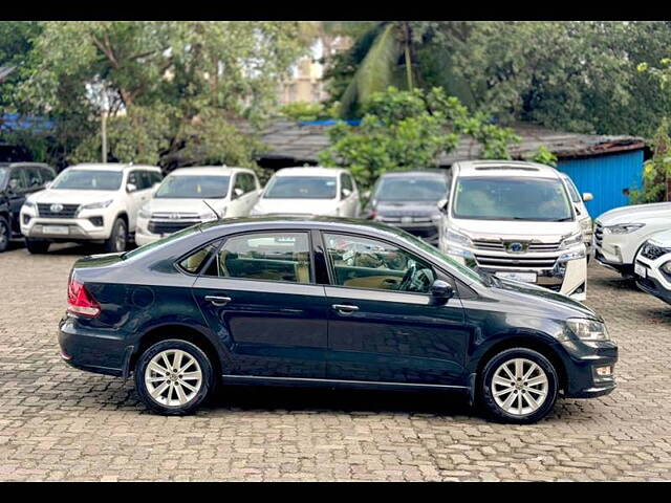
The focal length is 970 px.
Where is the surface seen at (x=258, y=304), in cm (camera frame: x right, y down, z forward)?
(-60, 41, 748)

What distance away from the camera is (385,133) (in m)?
23.9

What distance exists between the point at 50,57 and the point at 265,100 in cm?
572

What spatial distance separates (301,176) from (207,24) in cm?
759

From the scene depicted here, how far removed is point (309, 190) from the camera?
1886cm

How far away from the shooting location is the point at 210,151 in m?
26.0

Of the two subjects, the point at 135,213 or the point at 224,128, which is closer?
the point at 135,213

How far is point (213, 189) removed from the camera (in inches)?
760

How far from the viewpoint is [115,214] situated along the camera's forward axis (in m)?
19.4

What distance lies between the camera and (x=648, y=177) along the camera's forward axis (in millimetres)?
20453

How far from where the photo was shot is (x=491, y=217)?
42.8 ft

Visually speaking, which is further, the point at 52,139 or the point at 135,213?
the point at 52,139

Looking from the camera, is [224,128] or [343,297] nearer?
[343,297]

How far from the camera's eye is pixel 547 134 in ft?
90.5

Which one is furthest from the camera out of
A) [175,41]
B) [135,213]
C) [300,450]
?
[175,41]

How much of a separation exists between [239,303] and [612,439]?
9.91ft

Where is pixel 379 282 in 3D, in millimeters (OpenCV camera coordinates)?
(344, 244, 7625)

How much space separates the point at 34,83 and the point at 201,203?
898 centimetres

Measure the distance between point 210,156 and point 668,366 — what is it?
18.0 metres

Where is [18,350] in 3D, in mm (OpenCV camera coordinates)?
(-3307, 1033, 10070)

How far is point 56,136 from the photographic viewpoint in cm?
2619

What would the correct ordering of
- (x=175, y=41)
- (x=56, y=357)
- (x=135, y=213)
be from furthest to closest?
(x=175, y=41) > (x=135, y=213) > (x=56, y=357)

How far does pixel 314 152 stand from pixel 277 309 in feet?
64.8
